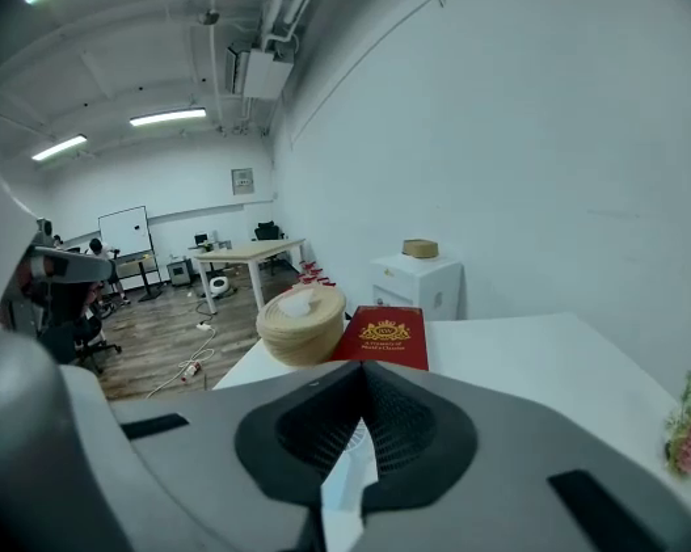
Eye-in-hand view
pixel 383,243 range from camera:
1.24 m
deeper of pixel 285,335 and pixel 210,303:
pixel 210,303
camera depth of pixel 467,243:
0.73 m
range to pixel 510,257:
0.58 m
